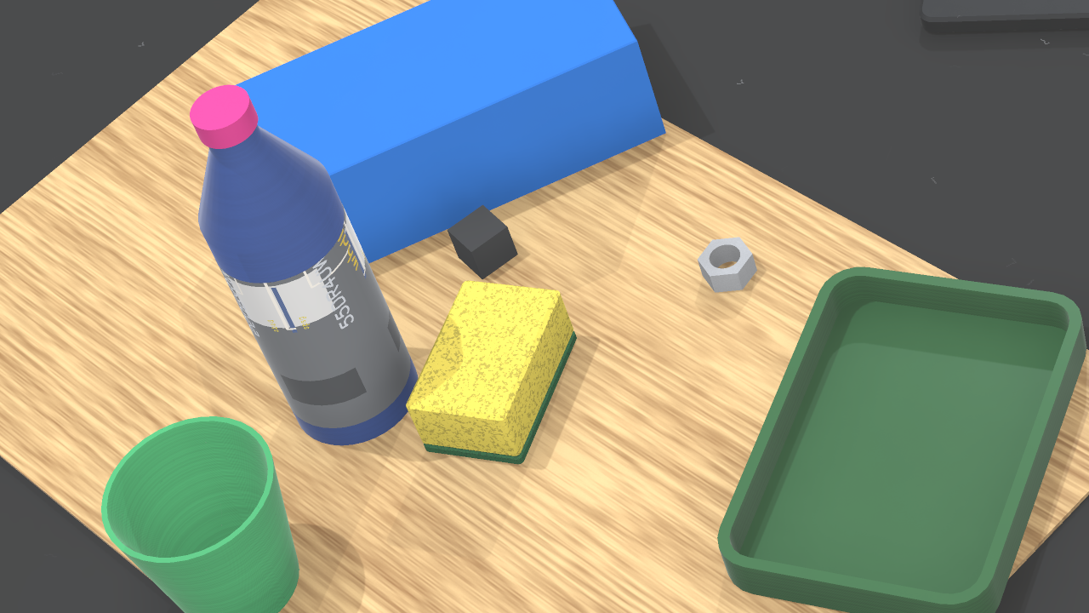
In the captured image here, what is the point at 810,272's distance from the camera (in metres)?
1.453

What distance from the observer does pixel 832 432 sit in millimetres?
1376

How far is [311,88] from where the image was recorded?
1535 millimetres

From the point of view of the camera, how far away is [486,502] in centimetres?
140.6

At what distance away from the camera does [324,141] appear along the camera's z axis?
1504 millimetres

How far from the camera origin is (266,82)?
5.081 ft

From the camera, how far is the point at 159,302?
61.48 inches

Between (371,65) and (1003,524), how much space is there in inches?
18.12

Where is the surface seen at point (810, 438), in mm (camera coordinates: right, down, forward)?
(132, 66, 1377)

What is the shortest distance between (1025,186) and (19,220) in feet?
1.944

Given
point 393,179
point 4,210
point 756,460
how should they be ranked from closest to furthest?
point 756,460, point 393,179, point 4,210

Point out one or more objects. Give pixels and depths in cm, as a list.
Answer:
- bottle (299, 276): 136.0 cm
- box (460, 109): 149.4 cm

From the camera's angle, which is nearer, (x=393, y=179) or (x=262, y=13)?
(x=393, y=179)

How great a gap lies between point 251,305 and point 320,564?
139 mm

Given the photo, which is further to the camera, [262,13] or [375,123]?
[262,13]

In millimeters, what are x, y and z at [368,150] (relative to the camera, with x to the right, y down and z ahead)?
(-95, -84, 1491)

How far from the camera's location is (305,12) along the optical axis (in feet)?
5.565

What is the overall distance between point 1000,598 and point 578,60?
39.1 cm
